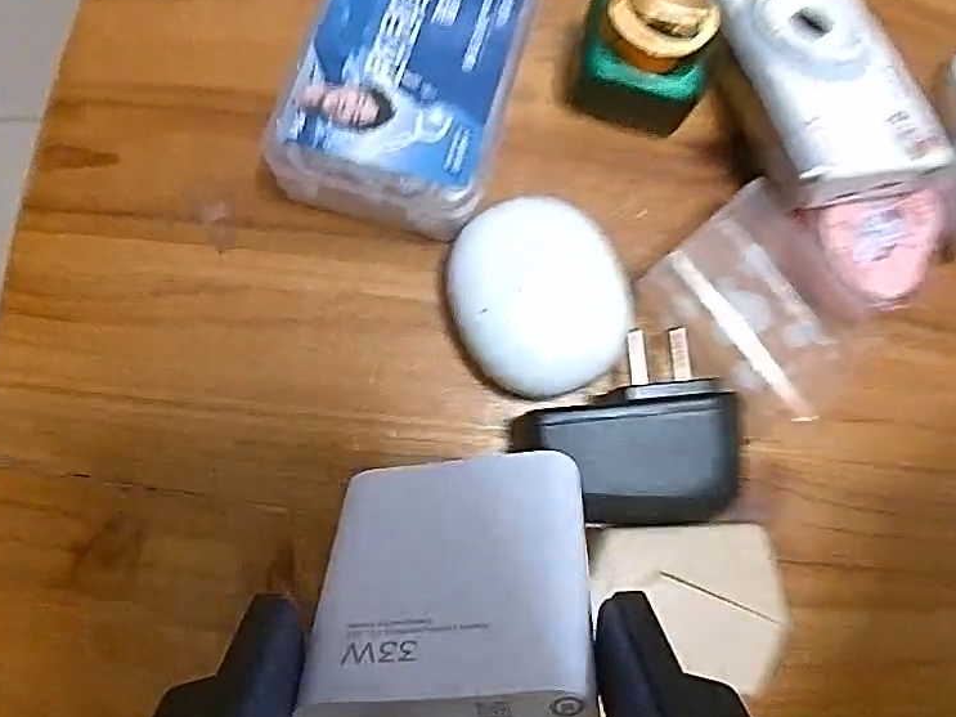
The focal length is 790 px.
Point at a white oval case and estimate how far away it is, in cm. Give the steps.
Position in the image: (539, 288)
Edges: (490, 206), (582, 390)
Size in pixels = sqrt((582 - 490)^2 + (390 - 206)^2) = 206 px
Actual size ≈ 5.8 cm
Depth = focal length * actual size / size in pixels = 790 * 5.8 / 206 = 22.2 cm
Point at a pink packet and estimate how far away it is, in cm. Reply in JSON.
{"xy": [880, 240], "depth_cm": 22.1}
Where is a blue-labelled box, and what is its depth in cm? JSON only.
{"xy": [404, 71], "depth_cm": 20.4}
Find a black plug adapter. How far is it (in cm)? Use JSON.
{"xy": [634, 446], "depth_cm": 20.8}
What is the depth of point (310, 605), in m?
0.224
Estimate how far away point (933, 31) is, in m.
0.250
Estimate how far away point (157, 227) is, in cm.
23.1
